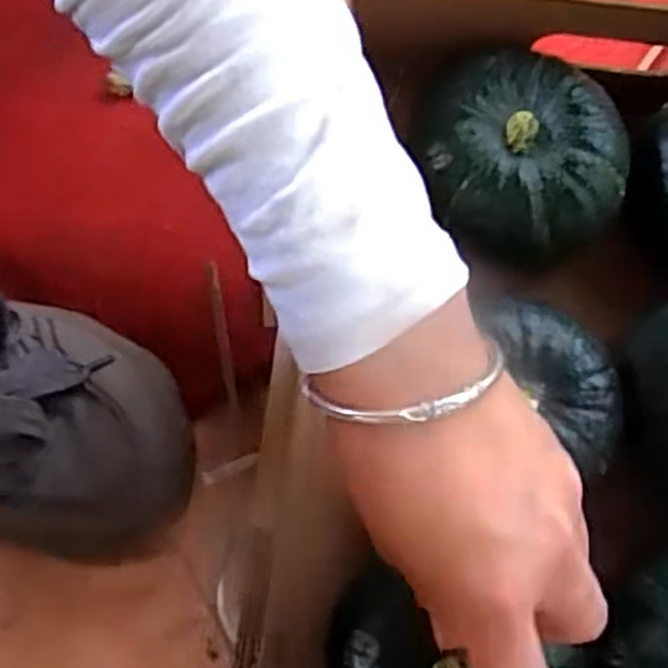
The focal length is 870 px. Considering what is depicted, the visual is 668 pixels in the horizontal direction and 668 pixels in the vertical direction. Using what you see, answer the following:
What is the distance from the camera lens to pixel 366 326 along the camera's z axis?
0.828ft

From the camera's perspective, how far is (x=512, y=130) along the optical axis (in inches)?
14.34

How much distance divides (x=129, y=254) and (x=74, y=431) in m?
0.112

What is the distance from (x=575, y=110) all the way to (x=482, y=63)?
0.047m

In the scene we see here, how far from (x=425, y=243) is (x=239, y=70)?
76mm

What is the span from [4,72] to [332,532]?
388 mm

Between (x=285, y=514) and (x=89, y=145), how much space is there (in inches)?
12.71

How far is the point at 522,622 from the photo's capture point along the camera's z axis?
26.0 centimetres

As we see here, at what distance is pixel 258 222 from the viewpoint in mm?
254

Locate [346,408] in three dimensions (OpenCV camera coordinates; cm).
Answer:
(0.4, 2.2, 26.4)

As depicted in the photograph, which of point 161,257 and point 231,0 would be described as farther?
point 161,257

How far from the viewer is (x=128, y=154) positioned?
546mm

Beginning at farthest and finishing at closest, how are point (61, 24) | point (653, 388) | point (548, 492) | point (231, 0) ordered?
point (61, 24) > point (653, 388) > point (548, 492) > point (231, 0)

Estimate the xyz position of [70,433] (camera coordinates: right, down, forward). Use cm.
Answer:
(-13.5, 5.0, 46.2)

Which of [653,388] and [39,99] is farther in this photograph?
[39,99]

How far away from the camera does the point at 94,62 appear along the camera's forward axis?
546mm

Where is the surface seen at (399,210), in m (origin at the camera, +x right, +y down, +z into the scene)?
(0.020, -0.038, 0.260)

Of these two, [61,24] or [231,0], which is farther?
[61,24]

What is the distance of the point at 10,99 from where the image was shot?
21.87 inches

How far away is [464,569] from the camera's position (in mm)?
254

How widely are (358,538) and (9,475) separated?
0.674 feet

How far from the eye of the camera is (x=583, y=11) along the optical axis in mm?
357

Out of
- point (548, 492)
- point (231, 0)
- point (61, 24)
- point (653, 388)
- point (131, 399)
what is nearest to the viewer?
point (231, 0)
